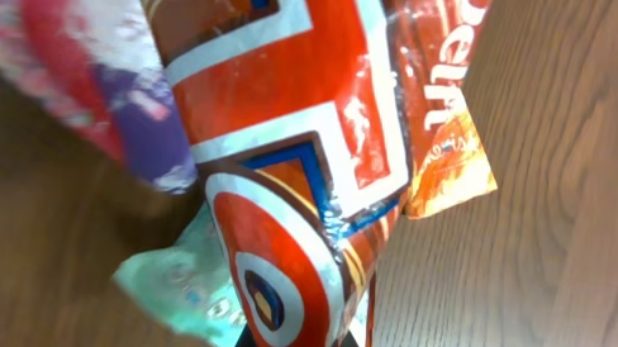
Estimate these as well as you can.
How far from the spot at column 6, row 55 is the spot at column 145, row 241 (inches)? Use a full sentence. The actual distance between the spot at column 145, row 241 and the spot at column 6, row 55 is close to 4.3 inches.
Depth of the spot at column 145, row 241 from the viewer (inches)? Use a full sentence. Along the camera's viewing axis, the spot at column 145, row 241 is 8.7 inches out.
The spot at column 195, row 327 is how far from the camera (inches)? Use a full sentence. The distance from the camera to the spot at column 195, row 327 is 7.4 inches.
For this photo, is the spot at column 255, row 298 or the spot at column 602, row 74 closer to the camera? Use a full sentence. Depth-wise, of the spot at column 255, row 298 and the spot at column 602, row 74, the nearer is the spot at column 255, row 298.
For this image, determine the depth of the spot at column 432, row 260. I need it in inches. Use a full sentence. The distance between the camera and the spot at column 432, row 260 comes out to 10.3 inches.
How far does the spot at column 6, row 55 lie from the point of view of this shot (inches)? Use a full sentence. From the viewpoint of this photo, the spot at column 6, row 55 is 6.4 inches away.
Are the camera and the spot at column 239, row 46 separated by more than 0.9 inches? Reply YES or NO. YES.
